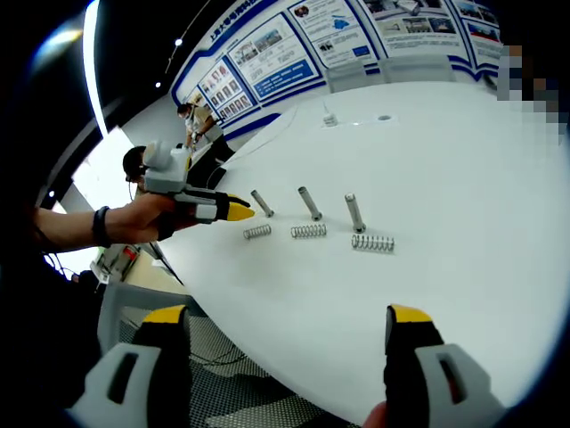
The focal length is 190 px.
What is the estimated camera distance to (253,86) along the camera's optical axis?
2290mm

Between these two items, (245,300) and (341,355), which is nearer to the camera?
(341,355)

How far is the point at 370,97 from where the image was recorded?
1.999ft

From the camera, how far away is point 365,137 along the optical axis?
15.29 inches

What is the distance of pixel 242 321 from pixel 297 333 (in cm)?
8.2

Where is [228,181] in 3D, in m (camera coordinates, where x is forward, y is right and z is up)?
(0.608, -0.206, 0.134)

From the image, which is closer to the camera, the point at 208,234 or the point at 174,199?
the point at 174,199

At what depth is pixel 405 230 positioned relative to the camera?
19.6 centimetres

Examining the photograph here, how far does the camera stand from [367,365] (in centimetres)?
12.1

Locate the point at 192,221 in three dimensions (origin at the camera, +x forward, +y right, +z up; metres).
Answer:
(0.281, -0.158, -0.001)

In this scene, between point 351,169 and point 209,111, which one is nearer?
point 351,169

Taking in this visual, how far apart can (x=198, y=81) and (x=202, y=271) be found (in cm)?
392.5

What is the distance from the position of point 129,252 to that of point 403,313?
4745mm

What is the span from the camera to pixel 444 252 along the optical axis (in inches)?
5.92

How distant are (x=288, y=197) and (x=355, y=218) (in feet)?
0.570

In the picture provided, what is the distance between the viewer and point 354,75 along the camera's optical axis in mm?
1404

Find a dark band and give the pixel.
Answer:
(101, 226)

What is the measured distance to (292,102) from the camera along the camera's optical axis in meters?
2.302
